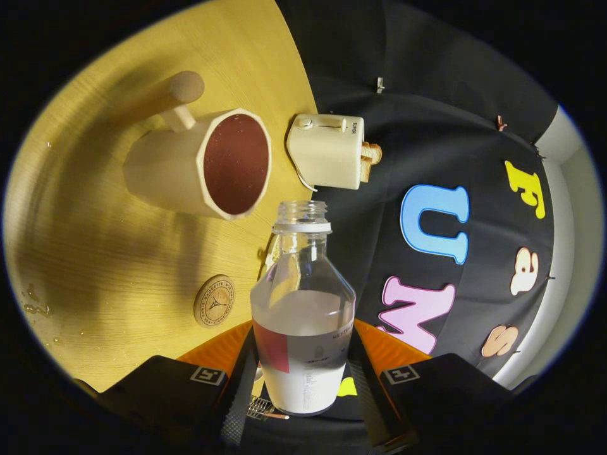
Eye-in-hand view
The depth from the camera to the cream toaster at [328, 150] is 38 cm.
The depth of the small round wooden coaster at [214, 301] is 25 cm.
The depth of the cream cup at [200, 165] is 8 cm.
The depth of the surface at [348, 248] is 68 cm.
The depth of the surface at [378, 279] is 64 cm.
